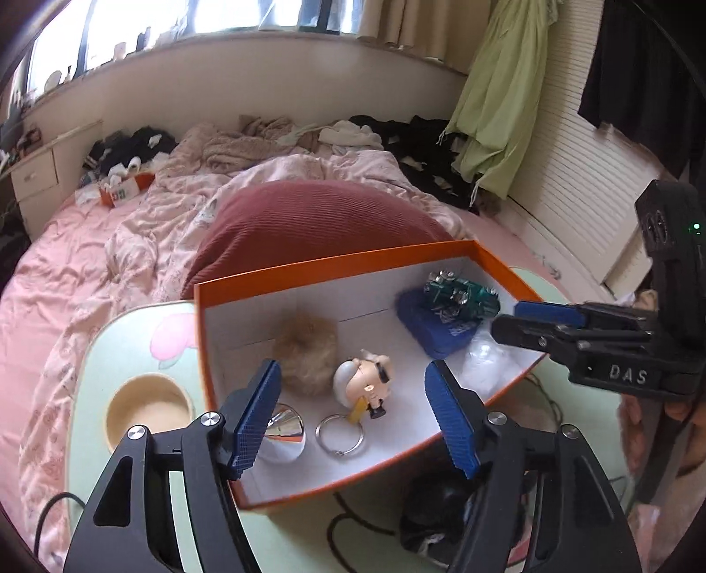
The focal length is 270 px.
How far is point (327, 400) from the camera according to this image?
166mm

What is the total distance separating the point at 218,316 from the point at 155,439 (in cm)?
10.9

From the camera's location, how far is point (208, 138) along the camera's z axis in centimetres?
81.9

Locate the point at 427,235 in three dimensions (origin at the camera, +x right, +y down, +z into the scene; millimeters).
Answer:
(90, -71, 307)

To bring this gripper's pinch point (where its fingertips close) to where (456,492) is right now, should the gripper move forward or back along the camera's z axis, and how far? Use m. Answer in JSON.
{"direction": "back", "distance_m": 0.037}

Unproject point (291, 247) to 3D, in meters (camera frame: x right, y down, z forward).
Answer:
(-0.055, -0.044, 0.242)

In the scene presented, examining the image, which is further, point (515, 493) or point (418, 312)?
point (418, 312)

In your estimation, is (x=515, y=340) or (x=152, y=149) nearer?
(x=515, y=340)

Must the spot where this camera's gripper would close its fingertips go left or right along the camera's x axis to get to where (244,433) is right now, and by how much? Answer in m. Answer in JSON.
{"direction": "left", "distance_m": 0.032}

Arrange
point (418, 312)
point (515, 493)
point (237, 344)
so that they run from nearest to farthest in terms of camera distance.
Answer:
1. point (515, 493)
2. point (237, 344)
3. point (418, 312)

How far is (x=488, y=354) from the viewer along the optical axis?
0.568 ft

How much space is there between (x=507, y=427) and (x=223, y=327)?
17.0cm

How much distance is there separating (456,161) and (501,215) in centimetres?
29.2

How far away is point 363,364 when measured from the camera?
0.159m

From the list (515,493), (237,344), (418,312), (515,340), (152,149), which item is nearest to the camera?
(515,493)

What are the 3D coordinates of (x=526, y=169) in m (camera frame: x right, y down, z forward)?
(0.680, -0.489, 0.806)

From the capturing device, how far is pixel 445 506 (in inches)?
3.50

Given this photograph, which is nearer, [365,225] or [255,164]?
[365,225]

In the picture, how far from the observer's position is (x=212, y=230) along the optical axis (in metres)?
0.252

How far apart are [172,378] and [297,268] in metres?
0.125

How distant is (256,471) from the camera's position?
123 millimetres

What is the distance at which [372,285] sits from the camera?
21.0cm

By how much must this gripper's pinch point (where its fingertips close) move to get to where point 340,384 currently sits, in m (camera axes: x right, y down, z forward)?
(-0.006, 0.017, 0.022)

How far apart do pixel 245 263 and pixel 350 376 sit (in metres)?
0.144

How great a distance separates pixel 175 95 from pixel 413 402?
1391mm

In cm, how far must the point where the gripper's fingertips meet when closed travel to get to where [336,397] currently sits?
5.0

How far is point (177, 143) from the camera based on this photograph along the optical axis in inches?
34.22
